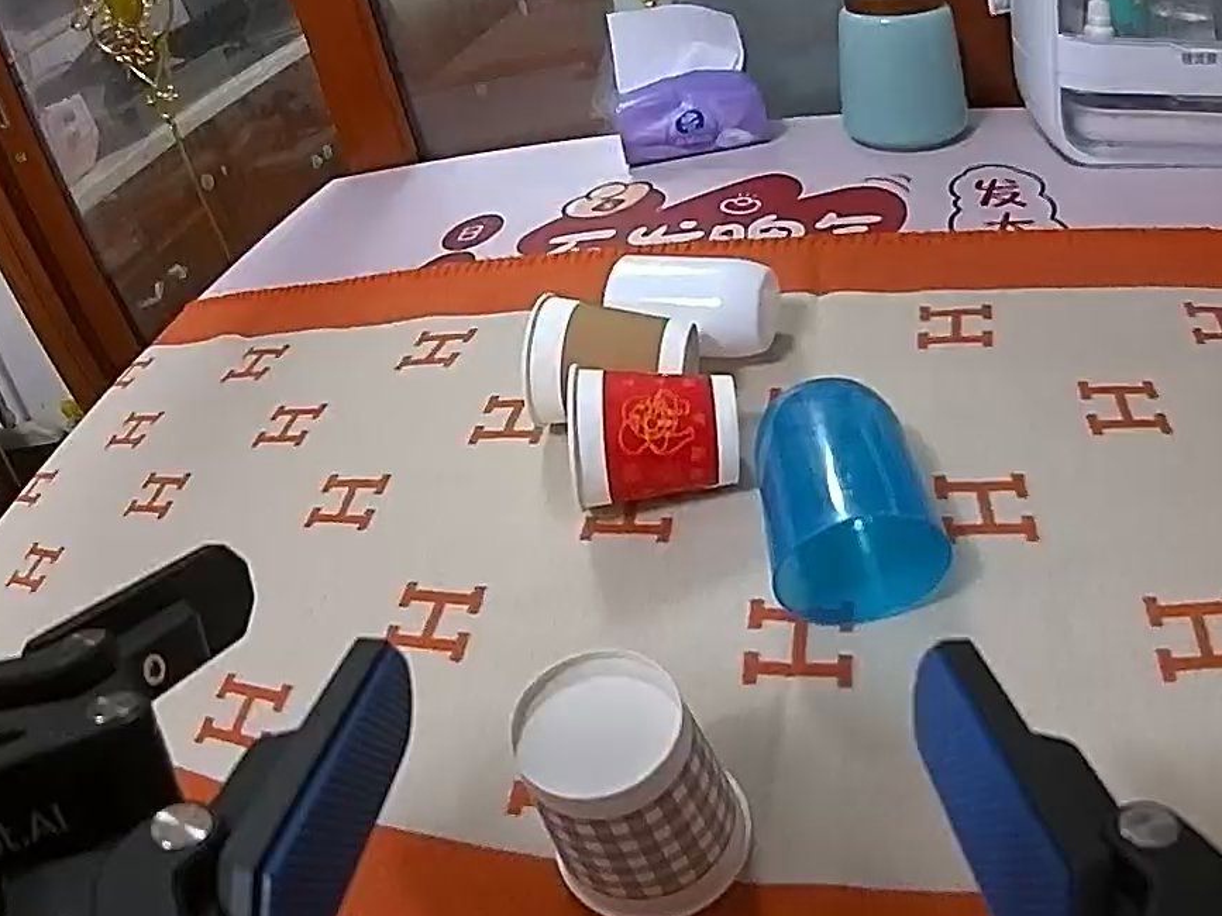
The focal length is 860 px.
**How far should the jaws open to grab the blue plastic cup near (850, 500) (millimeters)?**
69

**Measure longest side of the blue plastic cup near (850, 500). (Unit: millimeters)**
108

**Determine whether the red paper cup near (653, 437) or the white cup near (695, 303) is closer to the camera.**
red paper cup

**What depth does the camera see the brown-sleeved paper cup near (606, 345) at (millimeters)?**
448

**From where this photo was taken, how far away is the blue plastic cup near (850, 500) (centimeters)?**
32.5

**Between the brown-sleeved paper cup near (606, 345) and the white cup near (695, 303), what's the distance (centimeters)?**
6.3

